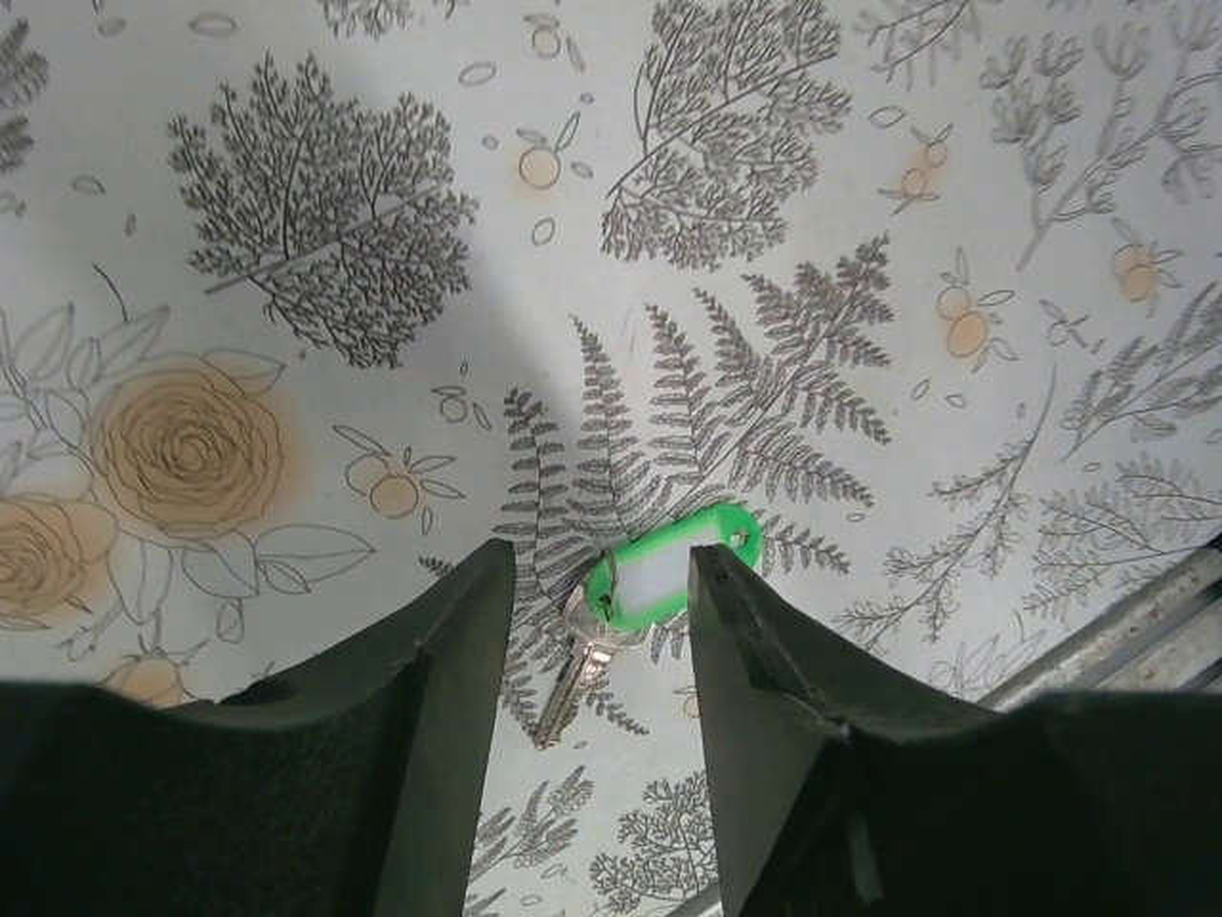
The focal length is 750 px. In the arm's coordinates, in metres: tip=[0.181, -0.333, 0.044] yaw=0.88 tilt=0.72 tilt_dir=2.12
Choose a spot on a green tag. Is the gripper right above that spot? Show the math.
Green tag: pixel (638, 583)
Where the gripper would land: (559, 515)
Offset right in the picture ≈ 0.019 m
Offset up in the picture ≈ -0.018 m
Picture right, in the arm's axes = (cos(yaw), sin(yaw)) = (cos(0.88), sin(0.88)) = (0.637, 0.771)
Picture up, in the arm's axes = (-sin(yaw), cos(yaw)) = (-0.771, 0.637)
Move = offset right × picture right + offset up × picture up = 0.019 × (0.637, 0.771) + (-0.018) × (-0.771, 0.637) = (0.026, 0.003) m
New position = tip + move = (0.181, -0.333) + (0.026, 0.003) = (0.207, -0.330) m
Distance to move = √(0.026² + 0.003²) = 0.026 m
Lined up (within 0.02 m)? 0.026 ≥ 0.02, so no
